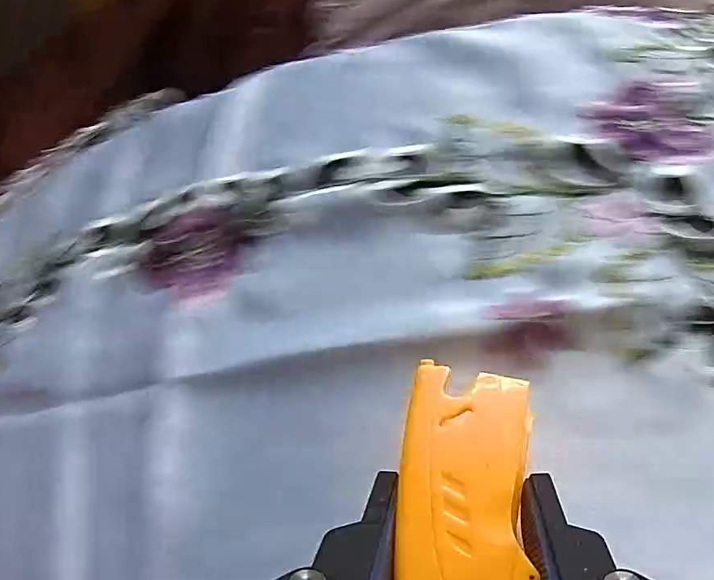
<question>Looking at this photo, what's the depth of pixel (210, 529) in inches? Answer in JSON.</question>
<answer>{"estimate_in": 5.6}</answer>
<question>Depth-wise, how much farther is pixel (677, 200) than pixel (663, 456) in inches? Answer in JSON.</question>
<answer>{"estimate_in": 1.9}</answer>
<question>Pixel (663, 456) and pixel (237, 383): distance in inches? Answer in JSON.</question>
<answer>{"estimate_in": 5.5}</answer>
<question>Pixel (428, 426) further away than pixel (192, 183)? Answer in JSON.</question>
<answer>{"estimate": false}</answer>
<question>For this image, determine the depth of pixel (608, 508). Give it in inches. Answer in JSON.</question>
<answer>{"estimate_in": 4.5}</answer>
<question>Calculate the distance from pixel (192, 183) to pixel (608, 508). Give it in inches. Answer in JSON.</question>
<answer>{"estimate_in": 9.1}</answer>
